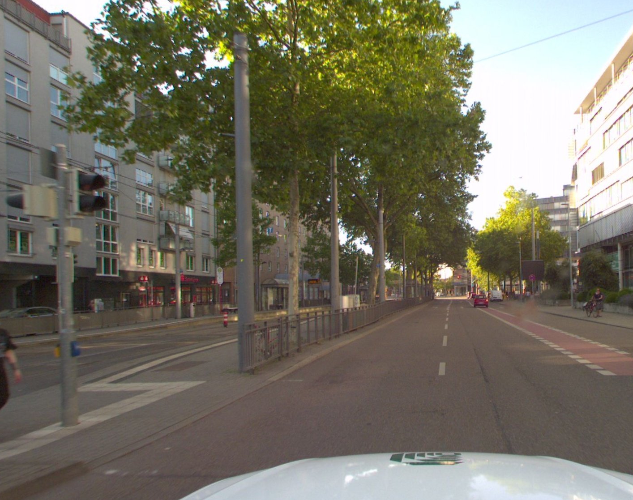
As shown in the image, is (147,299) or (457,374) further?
(147,299)

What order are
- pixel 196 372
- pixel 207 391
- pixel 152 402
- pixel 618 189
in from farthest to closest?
pixel 618 189 → pixel 196 372 → pixel 207 391 → pixel 152 402

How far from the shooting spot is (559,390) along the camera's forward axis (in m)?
5.75

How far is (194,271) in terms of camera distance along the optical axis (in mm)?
55896

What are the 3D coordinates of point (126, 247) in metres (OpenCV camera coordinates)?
(-16.61, -0.02, 45.55)

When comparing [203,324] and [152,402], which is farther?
[203,324]

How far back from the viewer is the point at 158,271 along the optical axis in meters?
49.6

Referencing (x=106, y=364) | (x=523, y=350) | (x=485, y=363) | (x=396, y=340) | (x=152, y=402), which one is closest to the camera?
(x=152, y=402)

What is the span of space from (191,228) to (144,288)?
13.6 m

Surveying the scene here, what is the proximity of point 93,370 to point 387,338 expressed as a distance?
8181mm

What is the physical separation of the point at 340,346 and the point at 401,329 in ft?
21.2

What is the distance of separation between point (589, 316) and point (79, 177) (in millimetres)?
24998

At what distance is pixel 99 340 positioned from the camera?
787 inches

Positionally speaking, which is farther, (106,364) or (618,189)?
(618,189)

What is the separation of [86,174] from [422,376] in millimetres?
5776

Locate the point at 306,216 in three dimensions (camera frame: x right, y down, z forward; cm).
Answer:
(-45, -277, 3871)

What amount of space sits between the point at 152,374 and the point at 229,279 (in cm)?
5480

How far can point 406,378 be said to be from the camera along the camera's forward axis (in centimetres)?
743

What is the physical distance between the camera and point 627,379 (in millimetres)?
6152

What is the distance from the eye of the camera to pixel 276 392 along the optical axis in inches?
276

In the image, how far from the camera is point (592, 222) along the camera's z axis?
47520mm

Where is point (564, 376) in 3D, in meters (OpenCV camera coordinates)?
(4.29, 2.16, 6.67)

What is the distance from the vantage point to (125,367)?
10594 millimetres
